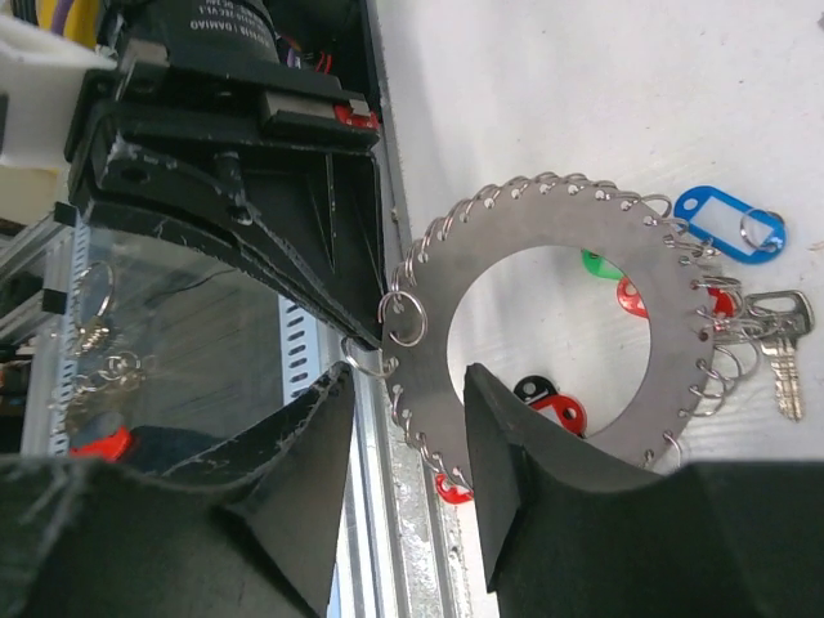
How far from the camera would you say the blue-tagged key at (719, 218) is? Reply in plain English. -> It's roughly 8.8 in from the lens.
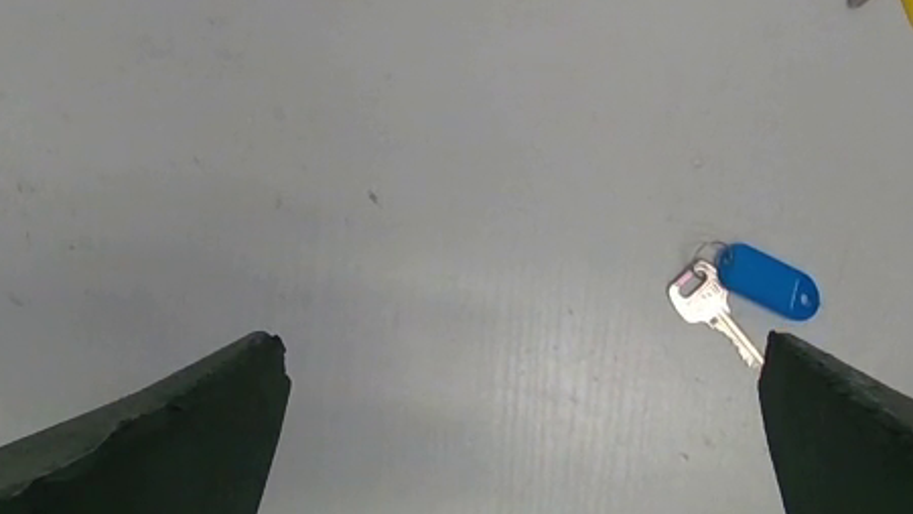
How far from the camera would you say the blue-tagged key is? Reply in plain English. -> It's roughly 13.0 in from the lens.
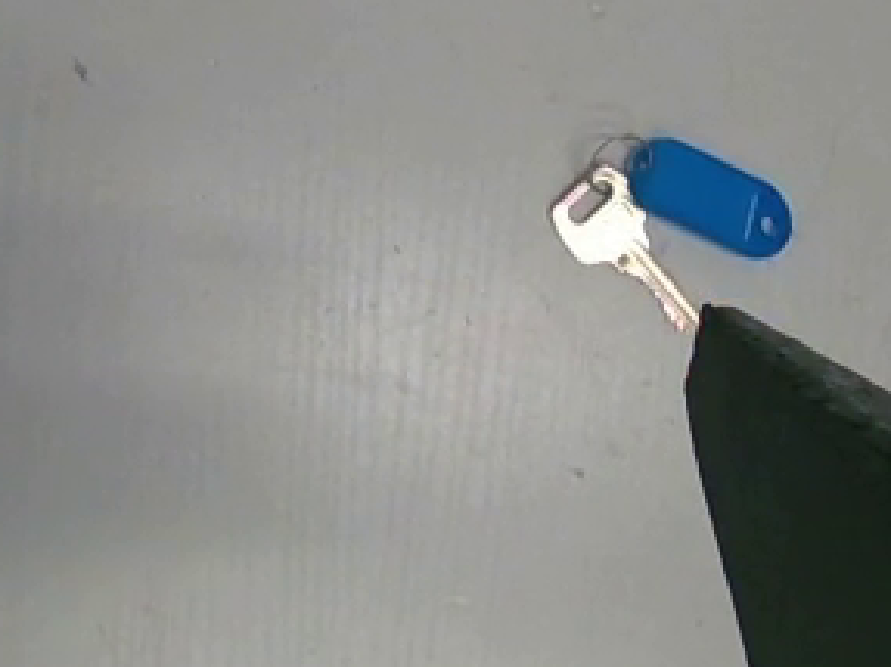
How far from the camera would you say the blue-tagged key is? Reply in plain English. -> It's roughly 12.5 in from the lens.
